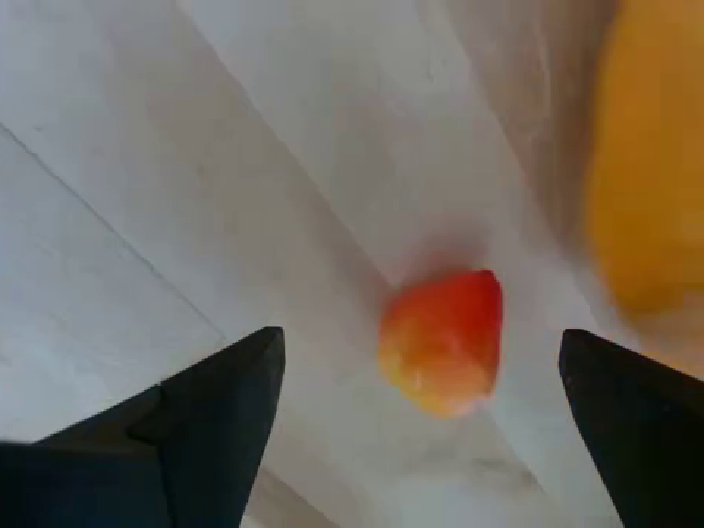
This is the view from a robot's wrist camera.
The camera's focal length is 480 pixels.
the point at (41, 156) camera range:
0.103 meters
measured depth of the point at (534, 115):
0.109 meters
distance from camera to the point at (612, 297):
0.131 meters
Euclidean distance the point at (525, 165) to the point at (103, 377):
0.123 meters
